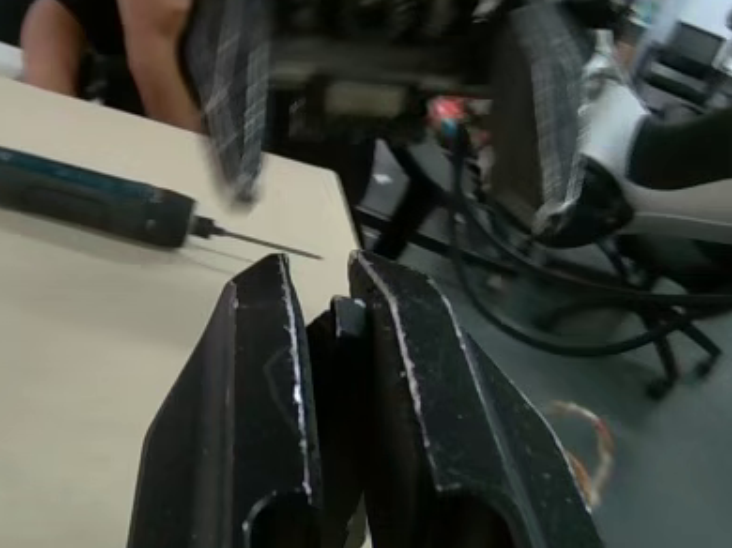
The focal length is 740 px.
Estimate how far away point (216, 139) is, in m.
0.136
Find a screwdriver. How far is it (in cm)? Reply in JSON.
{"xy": [64, 192], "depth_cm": 47.0}
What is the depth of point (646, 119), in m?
0.329
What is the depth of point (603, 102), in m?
0.328
